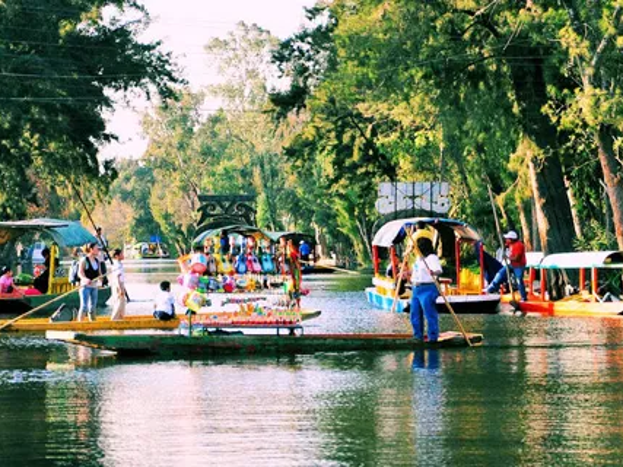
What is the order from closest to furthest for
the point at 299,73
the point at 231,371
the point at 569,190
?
the point at 231,371
the point at 569,190
the point at 299,73

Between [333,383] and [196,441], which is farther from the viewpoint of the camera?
[333,383]

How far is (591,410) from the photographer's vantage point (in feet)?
56.4

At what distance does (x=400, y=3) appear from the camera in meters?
46.7

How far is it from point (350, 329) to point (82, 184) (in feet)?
119

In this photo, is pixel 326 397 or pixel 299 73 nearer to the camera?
pixel 326 397

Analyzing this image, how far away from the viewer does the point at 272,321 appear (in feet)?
89.5

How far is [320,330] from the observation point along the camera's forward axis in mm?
34213

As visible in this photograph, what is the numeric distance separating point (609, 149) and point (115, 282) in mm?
17766

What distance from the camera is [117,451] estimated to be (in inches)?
564

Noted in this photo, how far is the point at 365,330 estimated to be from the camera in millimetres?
33525

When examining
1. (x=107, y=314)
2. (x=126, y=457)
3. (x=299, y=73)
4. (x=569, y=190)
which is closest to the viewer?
(x=126, y=457)

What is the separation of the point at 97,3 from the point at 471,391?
47.7m

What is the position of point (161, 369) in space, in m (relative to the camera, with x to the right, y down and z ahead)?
(-2.18, 1.98, 23.46)

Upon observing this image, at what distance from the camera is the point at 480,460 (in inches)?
531

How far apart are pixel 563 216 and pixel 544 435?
33.7 meters

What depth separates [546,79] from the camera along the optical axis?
1846 inches

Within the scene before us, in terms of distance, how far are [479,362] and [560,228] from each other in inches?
977

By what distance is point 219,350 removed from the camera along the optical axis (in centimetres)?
2597

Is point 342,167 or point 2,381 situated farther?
point 342,167

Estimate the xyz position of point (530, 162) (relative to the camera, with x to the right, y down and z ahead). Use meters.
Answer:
(6.39, -2.07, 47.68)

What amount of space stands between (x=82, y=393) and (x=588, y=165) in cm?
4093

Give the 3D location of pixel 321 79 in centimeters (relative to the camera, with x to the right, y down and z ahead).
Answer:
(48, -719, 7587)
